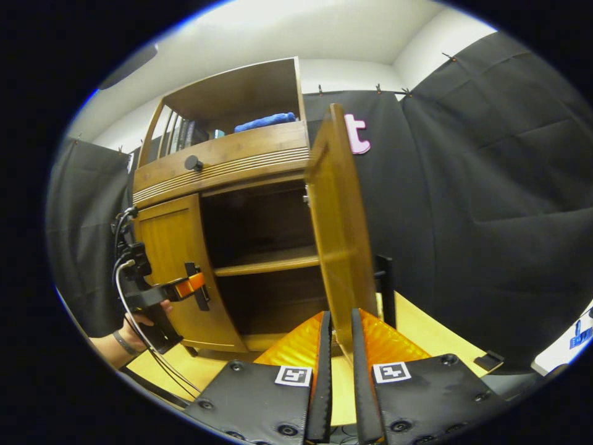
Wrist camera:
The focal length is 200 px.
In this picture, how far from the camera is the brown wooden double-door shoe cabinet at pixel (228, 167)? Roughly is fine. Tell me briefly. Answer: Around 46 cm.
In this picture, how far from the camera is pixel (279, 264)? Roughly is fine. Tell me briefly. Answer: Around 48 cm.
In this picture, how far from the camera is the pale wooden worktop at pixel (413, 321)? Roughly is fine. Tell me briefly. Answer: Around 55 cm.
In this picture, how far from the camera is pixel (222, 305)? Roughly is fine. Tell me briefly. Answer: Around 47 cm.
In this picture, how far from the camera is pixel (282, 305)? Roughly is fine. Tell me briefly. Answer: Around 80 cm.
